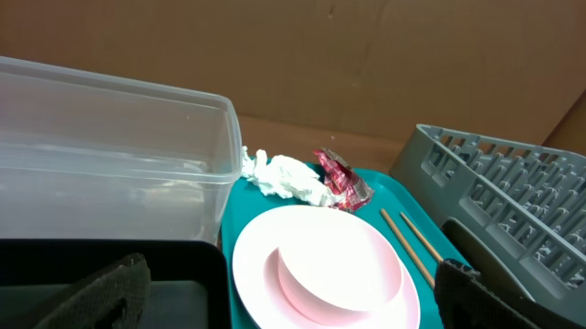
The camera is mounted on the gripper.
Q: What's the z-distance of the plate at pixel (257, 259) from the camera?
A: 29.6 cm
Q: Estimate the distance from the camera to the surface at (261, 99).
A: 60.5 cm
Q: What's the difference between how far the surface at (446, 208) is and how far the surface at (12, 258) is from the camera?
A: 22.6 cm
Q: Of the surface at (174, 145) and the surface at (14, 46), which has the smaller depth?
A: The surface at (174, 145)
